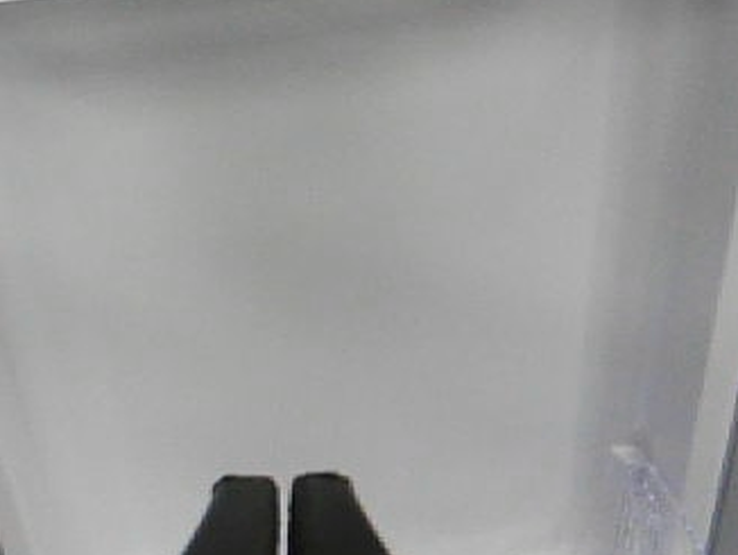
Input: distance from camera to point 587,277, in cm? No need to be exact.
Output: 47
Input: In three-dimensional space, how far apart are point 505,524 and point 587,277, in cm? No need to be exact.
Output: 15
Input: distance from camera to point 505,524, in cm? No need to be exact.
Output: 55
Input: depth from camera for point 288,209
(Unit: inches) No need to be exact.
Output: 16
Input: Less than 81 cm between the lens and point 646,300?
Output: yes
